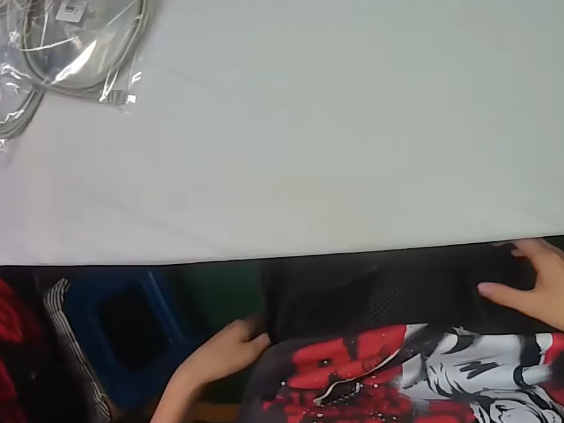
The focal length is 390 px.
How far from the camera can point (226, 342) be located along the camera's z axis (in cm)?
39.5

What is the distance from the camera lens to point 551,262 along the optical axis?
0.258 m

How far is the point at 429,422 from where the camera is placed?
0.731ft

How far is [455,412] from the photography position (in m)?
0.227

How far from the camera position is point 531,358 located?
274 millimetres

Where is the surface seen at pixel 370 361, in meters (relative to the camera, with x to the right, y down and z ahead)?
(0.068, 0.125, 0.299)

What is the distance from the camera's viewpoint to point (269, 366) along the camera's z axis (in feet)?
1.241

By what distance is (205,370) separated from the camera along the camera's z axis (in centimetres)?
37.1

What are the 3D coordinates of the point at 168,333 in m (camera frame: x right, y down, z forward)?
(-0.305, 0.304, 0.938)

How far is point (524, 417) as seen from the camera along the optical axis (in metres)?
0.206

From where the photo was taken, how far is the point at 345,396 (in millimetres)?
313
